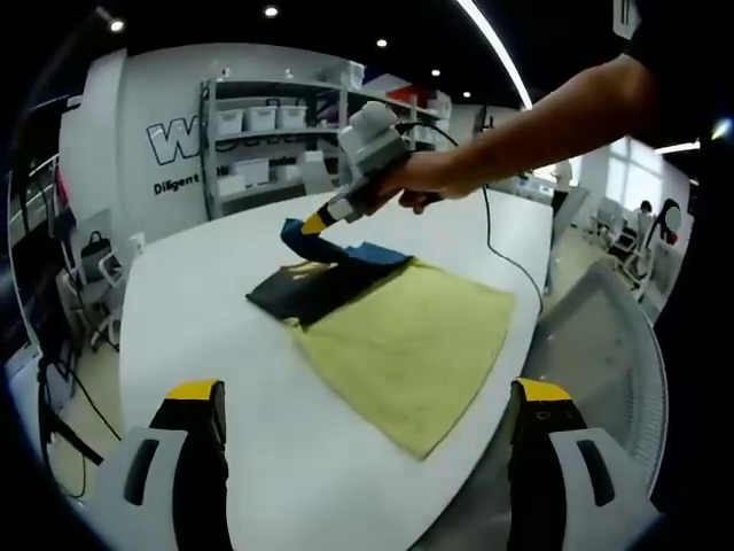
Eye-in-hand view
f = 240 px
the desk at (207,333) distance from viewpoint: 0.32 m
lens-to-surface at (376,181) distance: 0.27 m
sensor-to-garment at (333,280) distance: 0.47 m
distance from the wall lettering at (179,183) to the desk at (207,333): 2.46 m
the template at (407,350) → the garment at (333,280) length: 0.22 m
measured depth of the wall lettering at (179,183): 1.78 m
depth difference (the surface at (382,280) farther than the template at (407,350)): 0.16 m
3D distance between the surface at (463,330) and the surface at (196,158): 2.77 m
